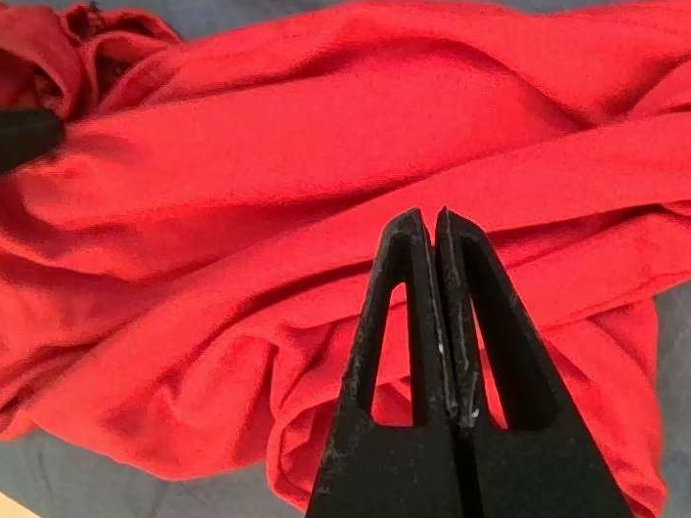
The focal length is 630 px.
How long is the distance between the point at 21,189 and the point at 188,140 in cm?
7.3

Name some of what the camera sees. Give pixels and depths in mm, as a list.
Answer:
- garment (338, 123): 209 mm

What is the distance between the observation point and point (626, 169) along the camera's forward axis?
17.3 centimetres

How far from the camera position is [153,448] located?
24.5 cm

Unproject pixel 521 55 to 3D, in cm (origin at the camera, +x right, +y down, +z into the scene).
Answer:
(5.4, -6.2, 18.7)

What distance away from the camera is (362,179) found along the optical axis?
0.212m

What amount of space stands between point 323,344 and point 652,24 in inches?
5.66

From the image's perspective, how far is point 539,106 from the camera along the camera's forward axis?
0.197m

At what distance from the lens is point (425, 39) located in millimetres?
200

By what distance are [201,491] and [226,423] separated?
3.14 inches

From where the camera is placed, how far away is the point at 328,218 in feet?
0.690

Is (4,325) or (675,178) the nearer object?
(675,178)

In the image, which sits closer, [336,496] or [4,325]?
[336,496]

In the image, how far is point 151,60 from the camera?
0.234 m

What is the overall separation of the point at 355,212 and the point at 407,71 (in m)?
0.049

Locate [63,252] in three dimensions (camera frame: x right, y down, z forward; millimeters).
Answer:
(-108, -3, 248)

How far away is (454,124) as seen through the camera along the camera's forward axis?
202 mm
